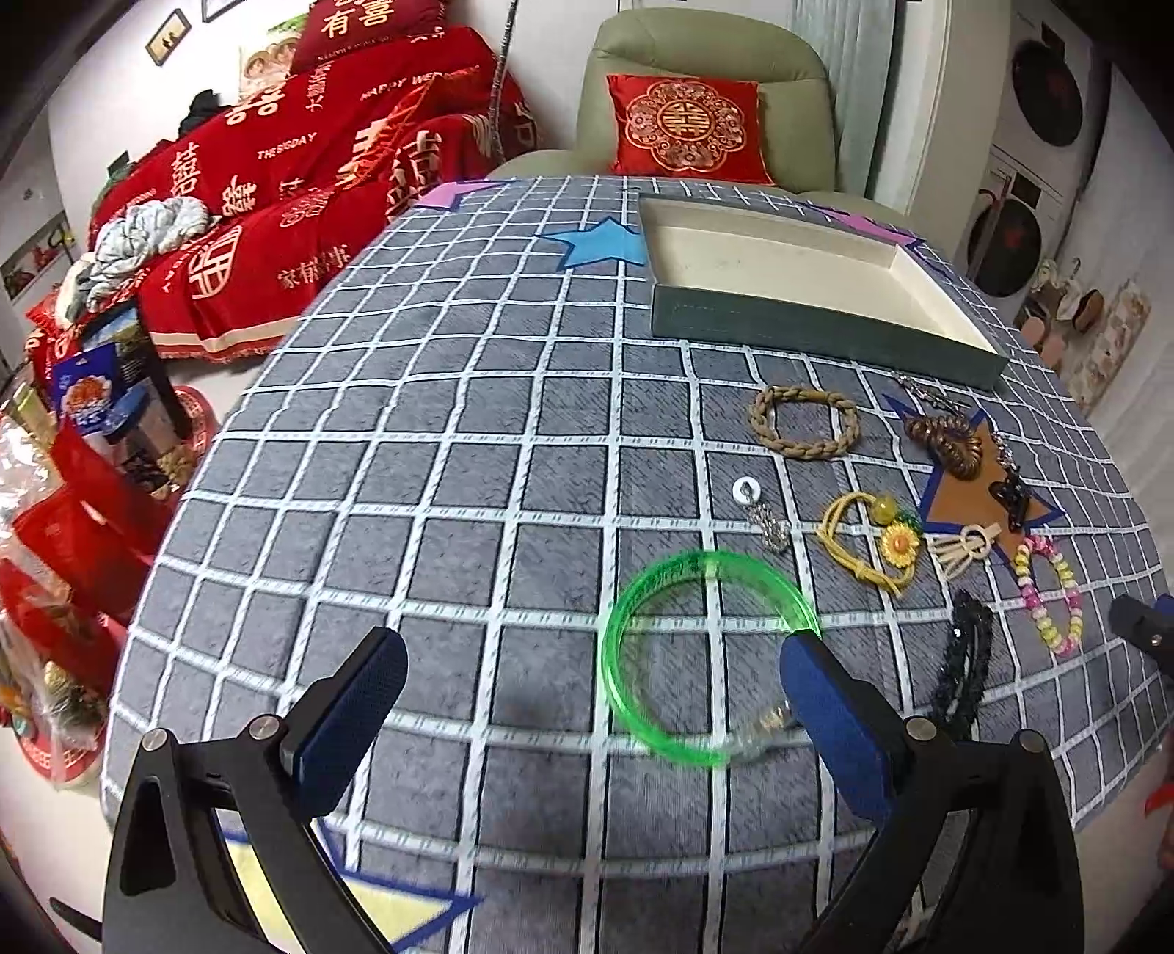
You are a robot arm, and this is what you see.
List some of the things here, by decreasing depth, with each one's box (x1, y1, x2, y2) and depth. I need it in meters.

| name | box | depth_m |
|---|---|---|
| brown coil hair tie | [905, 415, 982, 481] | 0.205 |
| brown braided bracelet | [748, 386, 860, 460] | 0.199 |
| silver chain necklace | [732, 476, 791, 555] | 0.186 |
| yellow flower hair tie | [816, 492, 921, 597] | 0.166 |
| green bracelet | [599, 550, 820, 768] | 0.154 |

